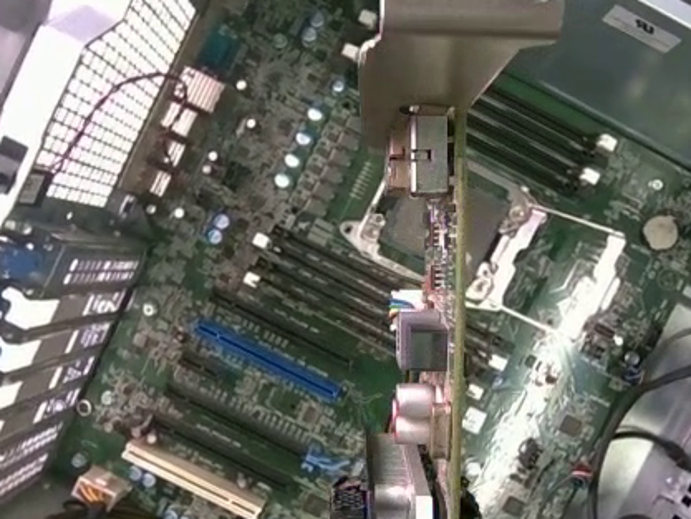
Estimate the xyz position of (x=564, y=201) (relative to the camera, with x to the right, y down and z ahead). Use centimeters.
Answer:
(12.4, -3.3, 37.0)

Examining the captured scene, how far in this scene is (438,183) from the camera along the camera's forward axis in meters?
0.12

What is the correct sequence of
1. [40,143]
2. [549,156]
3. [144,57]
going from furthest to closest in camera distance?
1. [549,156]
2. [144,57]
3. [40,143]

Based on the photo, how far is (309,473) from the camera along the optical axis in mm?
374

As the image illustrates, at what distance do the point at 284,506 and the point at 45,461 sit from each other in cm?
13.9

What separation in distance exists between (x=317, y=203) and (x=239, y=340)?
0.09 meters

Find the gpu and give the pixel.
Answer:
(451, 254)

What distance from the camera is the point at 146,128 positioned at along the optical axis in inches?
13.69

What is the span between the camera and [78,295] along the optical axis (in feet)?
1.02

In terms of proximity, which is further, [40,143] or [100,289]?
[100,289]

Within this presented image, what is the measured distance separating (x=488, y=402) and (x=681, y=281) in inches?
5.20

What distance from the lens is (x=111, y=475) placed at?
37.9cm

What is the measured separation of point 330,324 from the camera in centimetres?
37.3

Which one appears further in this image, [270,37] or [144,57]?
[270,37]

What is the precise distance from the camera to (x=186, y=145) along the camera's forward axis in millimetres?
368

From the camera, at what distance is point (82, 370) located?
364 millimetres

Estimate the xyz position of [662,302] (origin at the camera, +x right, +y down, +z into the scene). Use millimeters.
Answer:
(183, 25, 368)

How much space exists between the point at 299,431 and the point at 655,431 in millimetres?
214
